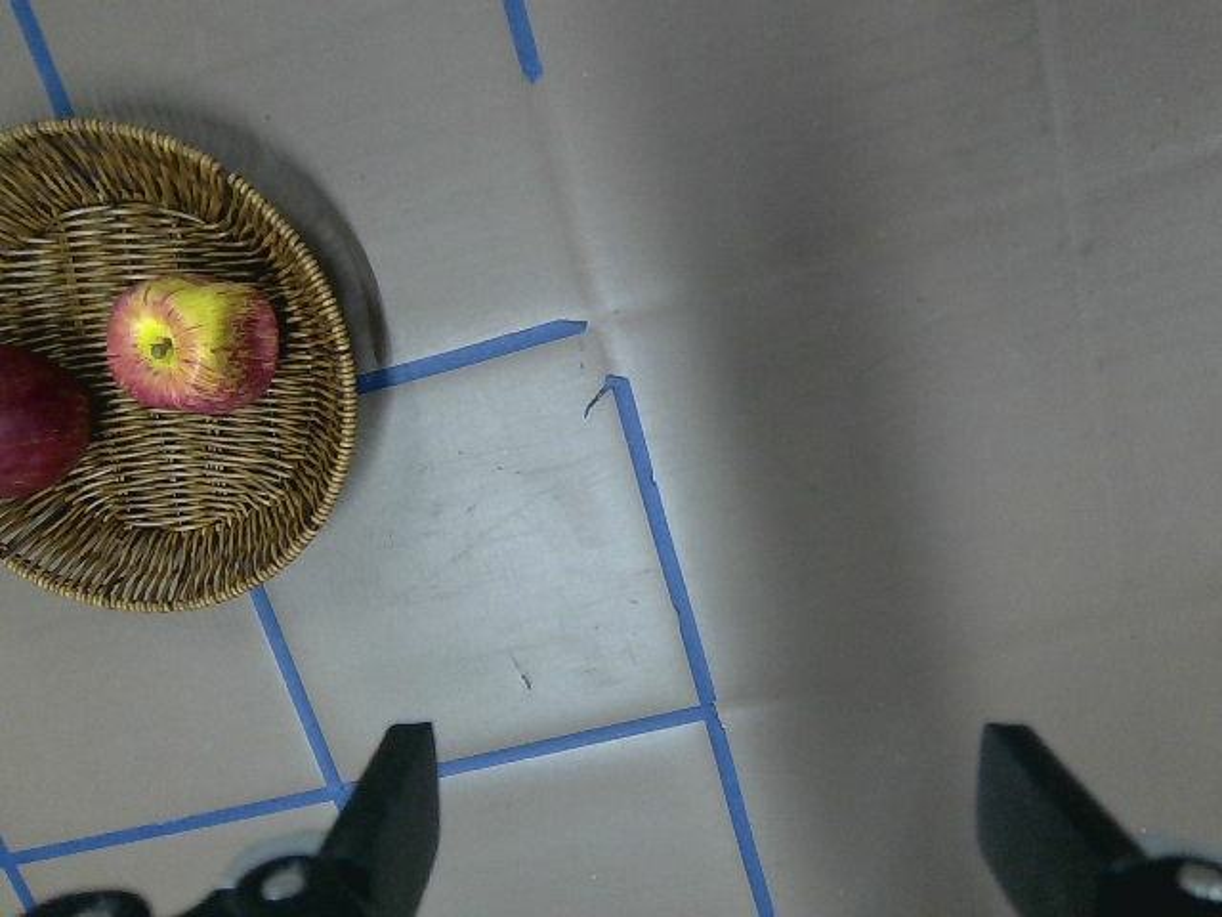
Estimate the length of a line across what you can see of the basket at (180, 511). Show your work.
Physical size: about 23.8 cm
Edge pixels: (178, 142), (178, 608)
Size in the image = 608 - 142 = 466 px
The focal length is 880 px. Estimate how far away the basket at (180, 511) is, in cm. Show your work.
Depth = focal length * physical size / size in the image = 880 * 23.8 / 466 = 44.9 cm
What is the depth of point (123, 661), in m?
0.53
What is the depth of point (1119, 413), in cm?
46.1
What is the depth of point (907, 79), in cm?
42.4
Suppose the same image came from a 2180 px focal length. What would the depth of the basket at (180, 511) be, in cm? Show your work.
Depth = focal length * physical size / size in the image = 2180 * 23.8 / 466 = 111.3 cm
